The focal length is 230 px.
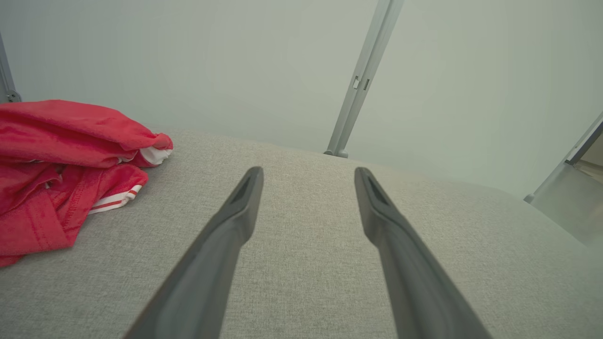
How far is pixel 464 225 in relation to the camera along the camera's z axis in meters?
0.377

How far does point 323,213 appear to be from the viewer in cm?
31.2

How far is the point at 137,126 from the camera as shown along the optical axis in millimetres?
258

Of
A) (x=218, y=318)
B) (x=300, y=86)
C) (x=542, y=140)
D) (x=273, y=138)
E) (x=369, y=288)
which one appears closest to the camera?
(x=218, y=318)

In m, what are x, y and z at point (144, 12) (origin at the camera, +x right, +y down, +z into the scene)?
(-0.398, -0.383, 0.562)

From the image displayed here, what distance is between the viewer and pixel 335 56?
65.8cm

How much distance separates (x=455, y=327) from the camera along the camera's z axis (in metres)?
0.049

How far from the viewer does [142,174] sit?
0.850ft

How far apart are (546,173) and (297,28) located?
1197 millimetres

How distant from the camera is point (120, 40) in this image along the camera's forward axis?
0.588m

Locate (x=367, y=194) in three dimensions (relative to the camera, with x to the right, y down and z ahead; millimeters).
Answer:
(26, 12, 89)

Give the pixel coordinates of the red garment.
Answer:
(61, 165)

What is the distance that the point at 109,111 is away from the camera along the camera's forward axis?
0.252 m

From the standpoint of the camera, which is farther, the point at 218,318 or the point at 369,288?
the point at 369,288

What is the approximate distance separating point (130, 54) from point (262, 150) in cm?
51.2

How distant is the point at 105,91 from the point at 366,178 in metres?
0.843

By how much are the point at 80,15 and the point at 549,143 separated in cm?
161.4

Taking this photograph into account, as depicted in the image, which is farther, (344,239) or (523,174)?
(523,174)
